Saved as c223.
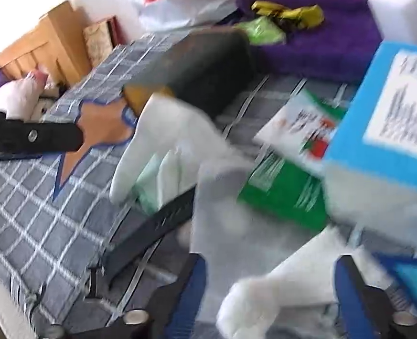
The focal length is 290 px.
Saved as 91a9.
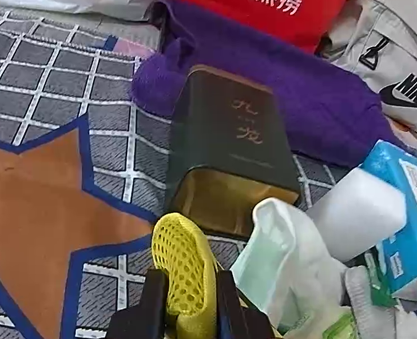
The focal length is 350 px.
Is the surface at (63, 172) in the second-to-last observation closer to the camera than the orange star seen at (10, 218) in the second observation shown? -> No
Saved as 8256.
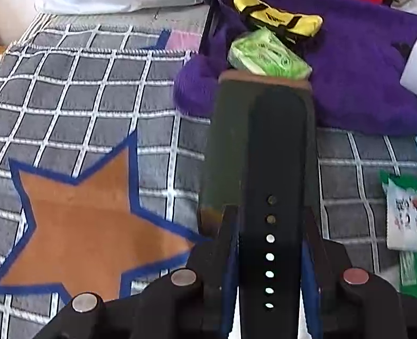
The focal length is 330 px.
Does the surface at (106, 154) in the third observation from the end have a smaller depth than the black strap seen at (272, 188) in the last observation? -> No
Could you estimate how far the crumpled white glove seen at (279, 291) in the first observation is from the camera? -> Approx. 0.138 meters
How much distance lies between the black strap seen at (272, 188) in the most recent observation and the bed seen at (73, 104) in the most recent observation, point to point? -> Approx. 0.271 meters
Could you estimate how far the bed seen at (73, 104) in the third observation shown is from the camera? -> Approx. 0.307 meters
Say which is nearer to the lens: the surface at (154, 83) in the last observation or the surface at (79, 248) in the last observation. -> The surface at (79, 248) in the last observation
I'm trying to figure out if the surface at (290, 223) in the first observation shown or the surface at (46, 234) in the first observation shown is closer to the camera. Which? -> The surface at (290, 223) in the first observation shown
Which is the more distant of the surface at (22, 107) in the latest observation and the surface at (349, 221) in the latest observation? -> The surface at (22, 107) in the latest observation
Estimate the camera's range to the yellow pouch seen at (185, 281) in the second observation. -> Approx. 0.103 meters
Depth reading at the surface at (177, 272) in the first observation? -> Approx. 0.185 meters
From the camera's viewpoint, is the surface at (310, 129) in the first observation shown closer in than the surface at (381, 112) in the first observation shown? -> No
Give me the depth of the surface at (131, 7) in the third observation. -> Approx. 0.359 meters
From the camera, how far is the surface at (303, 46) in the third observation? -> Approx. 0.335 meters
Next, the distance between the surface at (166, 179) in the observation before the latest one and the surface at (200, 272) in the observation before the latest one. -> Approx. 0.164 meters
